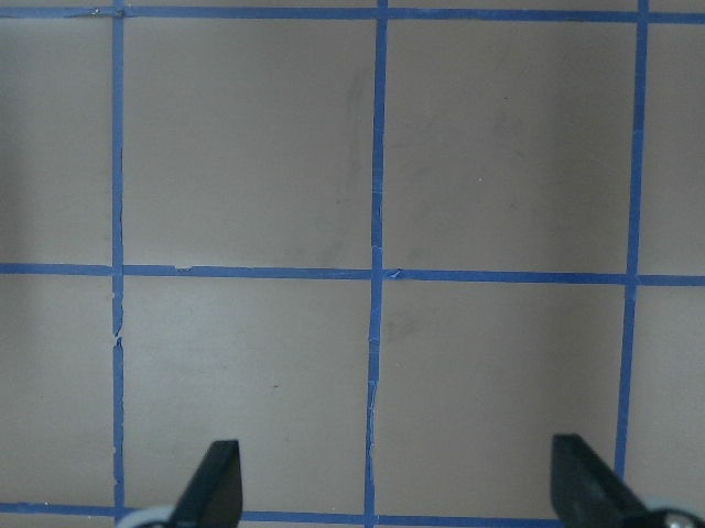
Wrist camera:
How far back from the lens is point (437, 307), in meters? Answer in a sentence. From the viewpoint of this photo, point (437, 307) is 0.478 m away.
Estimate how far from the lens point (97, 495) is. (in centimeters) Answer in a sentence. The z-distance from the camera to point (97, 495) is 49.6 cm.
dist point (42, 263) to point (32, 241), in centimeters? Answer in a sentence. A straight line from point (42, 263) to point (32, 241) would be 2.2 cm long.
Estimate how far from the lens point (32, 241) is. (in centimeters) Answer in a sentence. The depth of point (32, 241) is 47.9 cm.
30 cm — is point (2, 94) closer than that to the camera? no
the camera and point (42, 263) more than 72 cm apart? no
